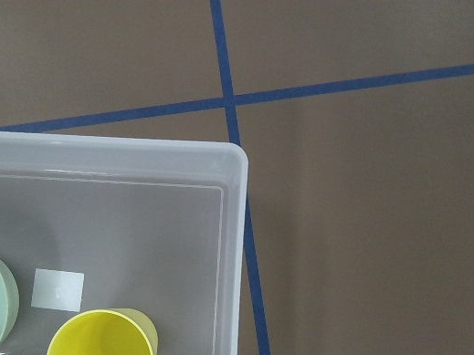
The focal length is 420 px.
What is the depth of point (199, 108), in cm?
40.1
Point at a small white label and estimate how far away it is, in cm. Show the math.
Position in the image: (56, 287)
Opposite edges: (34, 287), (82, 292)
Span in the image = sqrt((82 - 34)^2 + (292 - 287)^2) = 48 px
True span: about 4.5 cm
Distance from the camera = focal length * true span / span in the image = 420 * 4.5 / 48 = 39.4 cm
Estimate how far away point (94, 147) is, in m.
0.307
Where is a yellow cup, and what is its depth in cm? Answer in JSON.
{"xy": [102, 351], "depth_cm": 37.7}
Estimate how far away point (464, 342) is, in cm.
37.9
